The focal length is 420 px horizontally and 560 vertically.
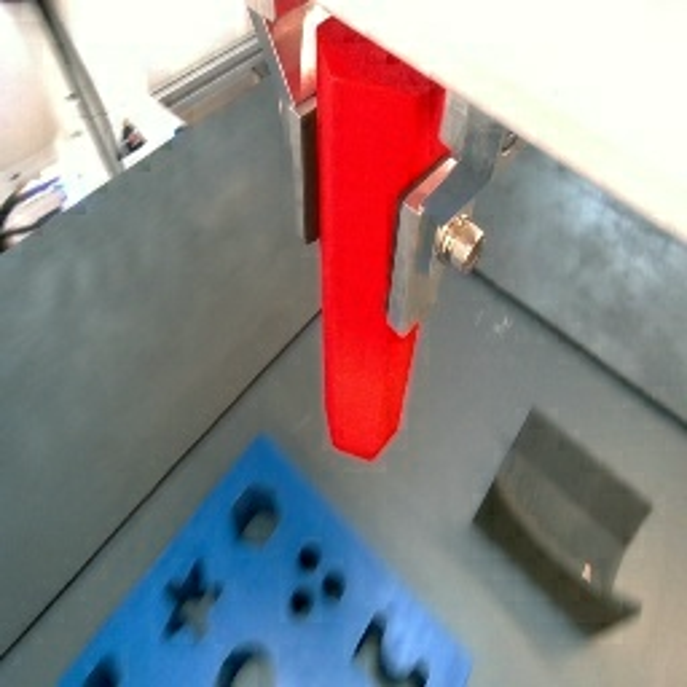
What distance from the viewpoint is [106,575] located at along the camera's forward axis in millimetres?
384

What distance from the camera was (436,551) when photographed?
1.295 feet

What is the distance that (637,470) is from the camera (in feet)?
1.418

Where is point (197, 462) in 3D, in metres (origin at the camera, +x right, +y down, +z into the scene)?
(-0.143, 0.091, 0.436)

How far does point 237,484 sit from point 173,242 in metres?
0.195

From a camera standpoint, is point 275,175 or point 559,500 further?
point 275,175

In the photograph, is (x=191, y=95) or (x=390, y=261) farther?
(x=191, y=95)

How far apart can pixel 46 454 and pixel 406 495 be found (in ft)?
1.089

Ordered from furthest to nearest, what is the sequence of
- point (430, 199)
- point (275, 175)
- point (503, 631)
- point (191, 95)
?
point (191, 95)
point (275, 175)
point (503, 631)
point (430, 199)

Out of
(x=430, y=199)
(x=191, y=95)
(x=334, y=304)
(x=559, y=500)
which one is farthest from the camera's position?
(x=191, y=95)

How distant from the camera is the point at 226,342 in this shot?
0.459 m

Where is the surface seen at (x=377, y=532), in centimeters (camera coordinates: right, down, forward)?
(4.0, 13.4, 40.3)

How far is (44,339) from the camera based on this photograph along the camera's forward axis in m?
0.364

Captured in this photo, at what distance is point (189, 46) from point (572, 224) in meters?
0.782

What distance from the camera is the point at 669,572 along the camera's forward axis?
385 mm

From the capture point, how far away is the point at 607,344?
0.482 meters

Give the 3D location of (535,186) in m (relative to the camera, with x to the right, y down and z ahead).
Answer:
(0.248, -0.149, 0.518)

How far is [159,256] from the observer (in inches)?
16.45

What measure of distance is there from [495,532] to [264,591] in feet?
0.693

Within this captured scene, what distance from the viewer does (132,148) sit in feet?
1.672

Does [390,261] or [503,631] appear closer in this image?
[390,261]

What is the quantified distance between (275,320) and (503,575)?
1.010ft

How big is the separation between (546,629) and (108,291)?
0.457 meters
